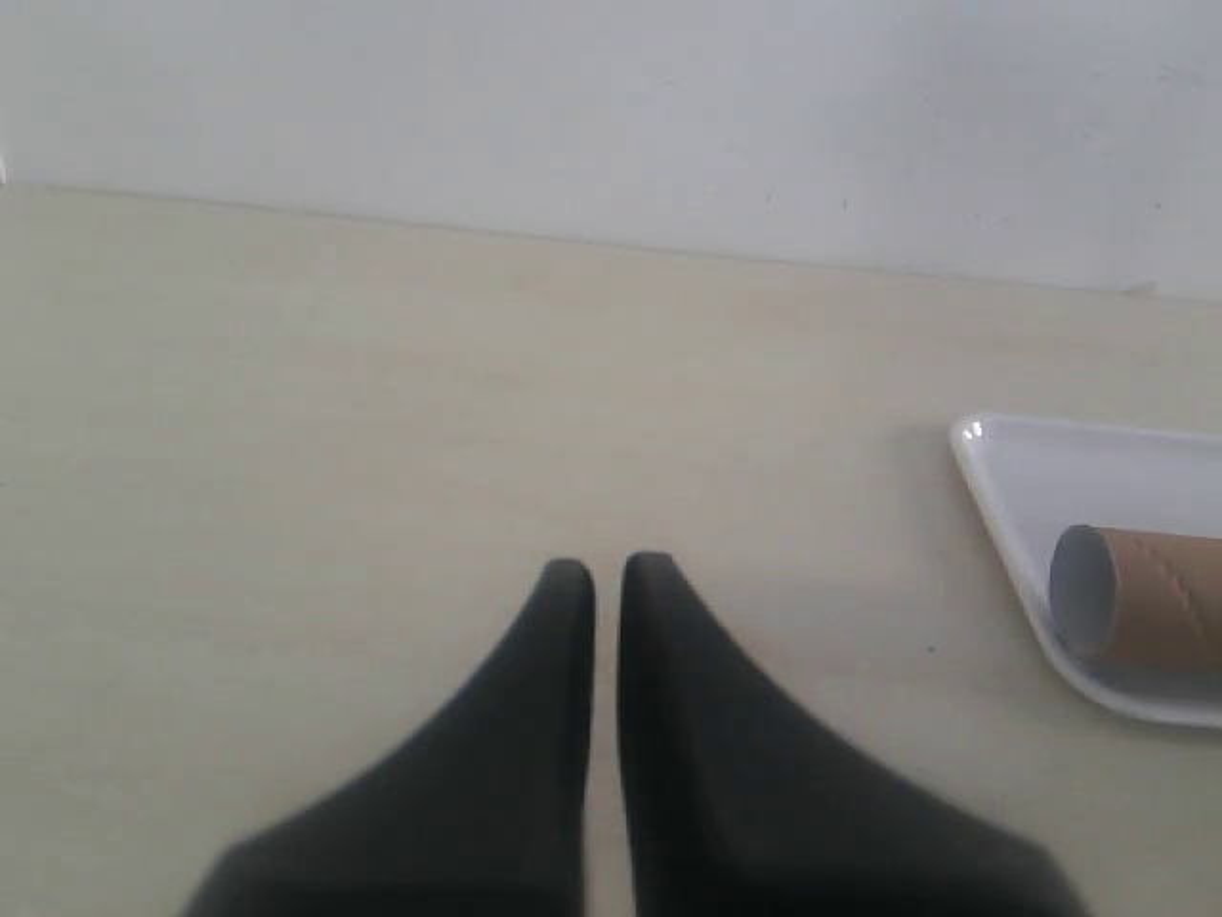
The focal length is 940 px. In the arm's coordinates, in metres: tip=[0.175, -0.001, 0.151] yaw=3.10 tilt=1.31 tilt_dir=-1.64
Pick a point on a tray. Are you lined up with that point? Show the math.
Tray: at (1070, 470)
Going straight down, the gripper lands: below the picture
Error right in the picture ≈ 0.251 m
Error up in the picture ≈ 0.294 m
Picture right, in the arm's axes = (cos(yaw), sin(yaw)) = (cos(3.10), sin(3.10)) = (-0.999, 0.042)
Picture up, in the arm's axes = (-sin(yaw), cos(yaw)) = (-0.042, -0.999)
Move = error right × picture right + error up × picture up = 0.251 × (-0.999, 0.042) + 0.294 × (-0.042, -0.999) = (-0.263, -0.283) m
Target = tip + move = (0.175, -0.001) + (-0.263, -0.283) = (-0.088, -0.284) m
Distance to move = √((-0.263)² + (-0.283)²) = 0.386 m
Lined up (within 0.02 m)? 0.386 ≥ 0.02, so no
